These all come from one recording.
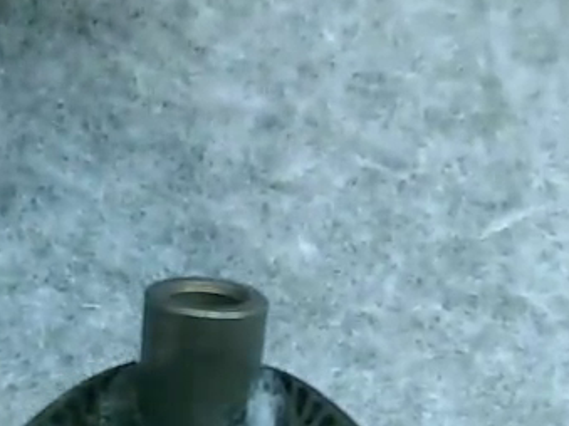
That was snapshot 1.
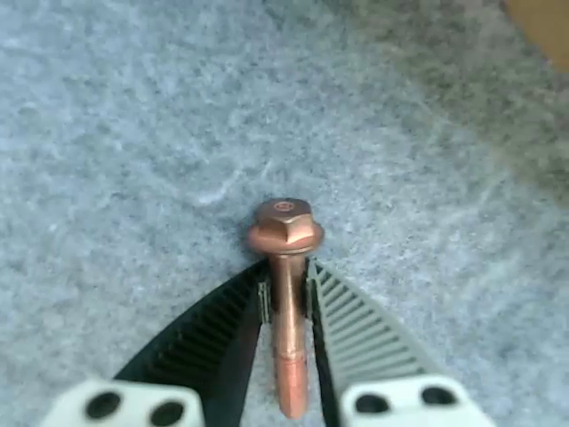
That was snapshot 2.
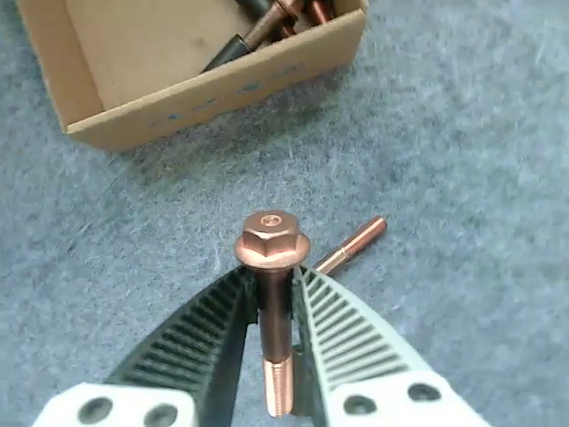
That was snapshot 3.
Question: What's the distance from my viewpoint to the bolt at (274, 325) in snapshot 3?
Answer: 0.128m from the camera.

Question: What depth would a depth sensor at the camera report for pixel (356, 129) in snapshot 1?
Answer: Close to 0.158m.

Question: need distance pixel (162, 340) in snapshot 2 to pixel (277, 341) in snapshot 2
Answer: That's roughly 0.039m.

